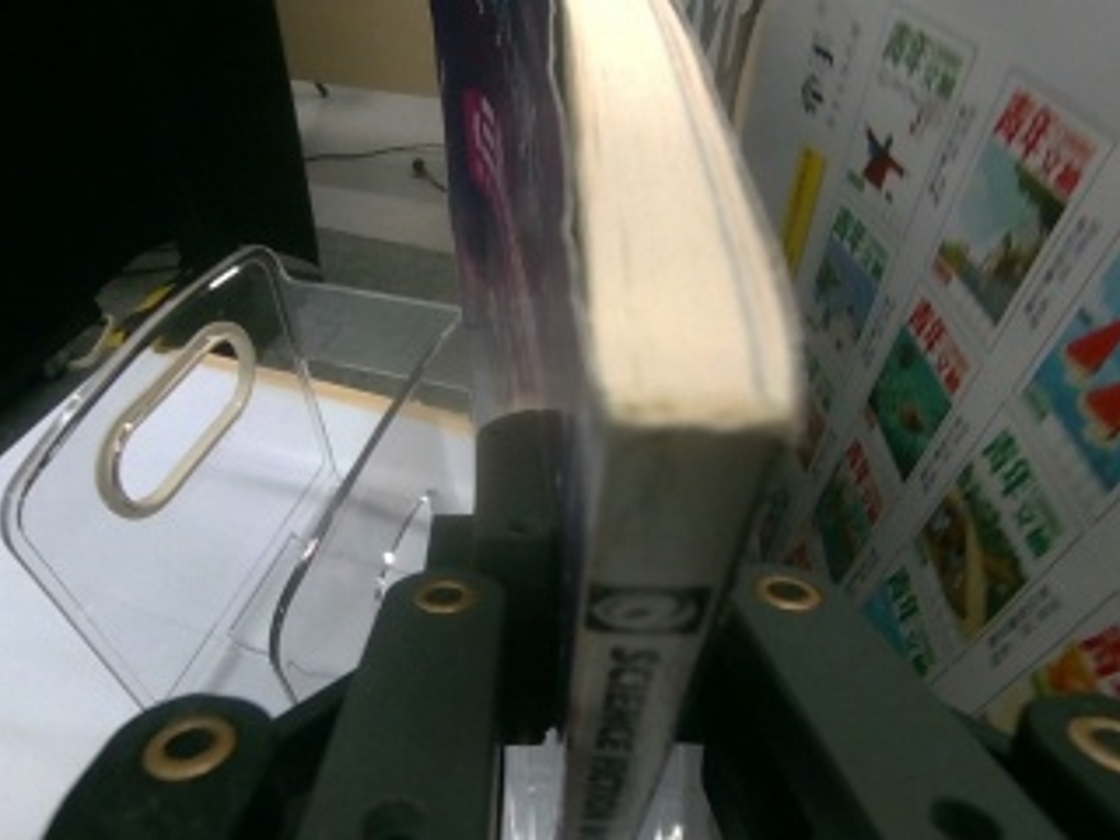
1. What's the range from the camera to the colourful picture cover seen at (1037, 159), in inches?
The camera is 4.2 inches from the colourful picture cover seen at (1037, 159).
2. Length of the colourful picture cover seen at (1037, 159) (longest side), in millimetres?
My estimate is 29 millimetres.
